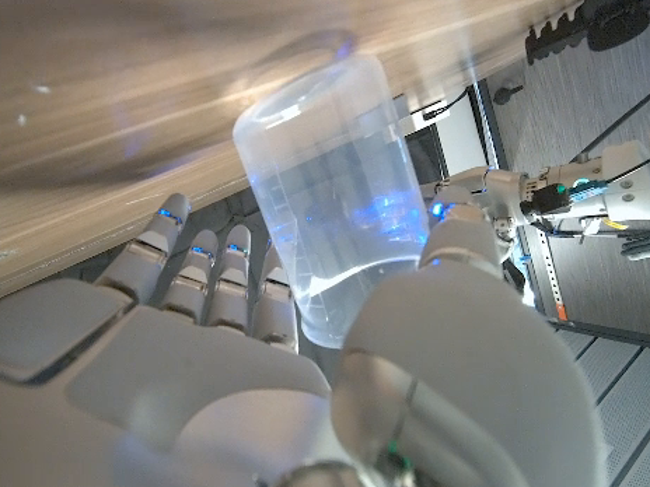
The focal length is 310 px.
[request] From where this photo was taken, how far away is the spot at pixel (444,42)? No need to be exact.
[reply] 22 centimeters
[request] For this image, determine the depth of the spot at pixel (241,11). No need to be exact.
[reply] 7 centimeters
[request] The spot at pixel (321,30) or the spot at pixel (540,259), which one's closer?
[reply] the spot at pixel (321,30)
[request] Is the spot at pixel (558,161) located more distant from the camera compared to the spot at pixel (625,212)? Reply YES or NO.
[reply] YES
